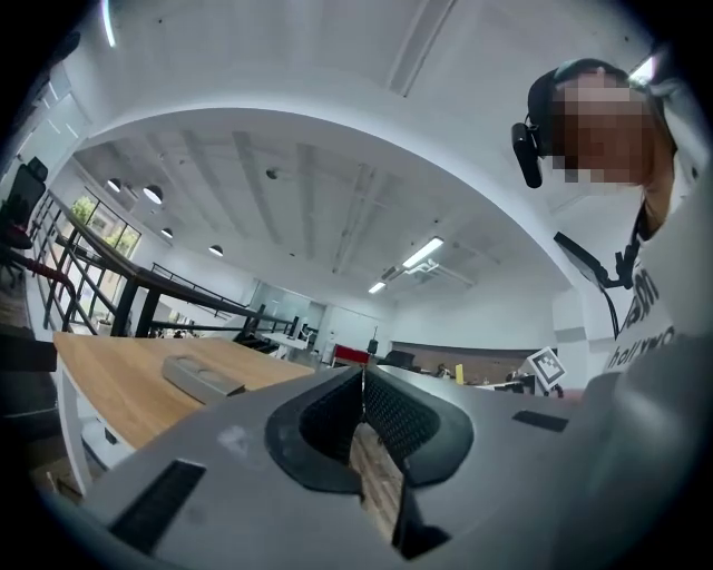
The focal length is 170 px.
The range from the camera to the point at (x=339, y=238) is 15 feet.
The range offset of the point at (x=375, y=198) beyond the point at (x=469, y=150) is 6 feet.
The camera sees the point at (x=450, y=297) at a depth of 13 feet.
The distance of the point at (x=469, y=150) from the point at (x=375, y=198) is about 7 feet.
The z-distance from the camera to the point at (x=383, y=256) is 16 feet.
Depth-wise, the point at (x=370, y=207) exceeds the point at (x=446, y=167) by 7 feet.
